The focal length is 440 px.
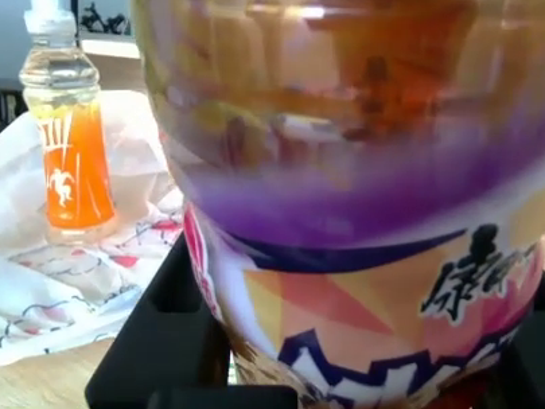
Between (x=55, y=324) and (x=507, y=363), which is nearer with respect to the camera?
(x=507, y=363)

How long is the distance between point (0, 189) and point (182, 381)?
0.469m

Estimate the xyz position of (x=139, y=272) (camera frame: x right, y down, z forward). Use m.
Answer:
(-0.123, 0.063, 0.422)

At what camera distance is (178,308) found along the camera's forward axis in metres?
0.086

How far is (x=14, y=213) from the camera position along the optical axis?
0.472m

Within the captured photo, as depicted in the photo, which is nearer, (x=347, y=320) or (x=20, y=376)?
(x=347, y=320)

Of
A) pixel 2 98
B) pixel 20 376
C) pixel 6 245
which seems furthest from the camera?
pixel 2 98

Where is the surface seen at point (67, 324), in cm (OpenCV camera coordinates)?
(-15.6, 9.3, 35.1)

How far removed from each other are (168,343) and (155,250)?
40.1 cm

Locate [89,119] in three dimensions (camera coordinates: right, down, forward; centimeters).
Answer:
(-17.9, -8.4, 44.4)

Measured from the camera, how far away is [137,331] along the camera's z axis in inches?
3.07

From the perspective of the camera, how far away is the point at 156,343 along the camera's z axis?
75mm

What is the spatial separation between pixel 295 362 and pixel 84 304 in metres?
0.339

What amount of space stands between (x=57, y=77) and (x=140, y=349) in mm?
404

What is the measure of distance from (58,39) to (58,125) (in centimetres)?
7.8

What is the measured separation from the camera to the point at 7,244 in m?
0.459

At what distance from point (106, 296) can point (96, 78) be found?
214 millimetres

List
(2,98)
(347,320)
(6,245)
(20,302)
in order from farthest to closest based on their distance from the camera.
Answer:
1. (2,98)
2. (6,245)
3. (20,302)
4. (347,320)

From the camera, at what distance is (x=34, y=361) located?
0.321 m

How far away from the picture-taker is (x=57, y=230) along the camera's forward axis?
47.5cm

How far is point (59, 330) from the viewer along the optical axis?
13.00 inches

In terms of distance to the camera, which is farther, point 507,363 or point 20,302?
point 20,302

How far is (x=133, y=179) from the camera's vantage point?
55.1cm
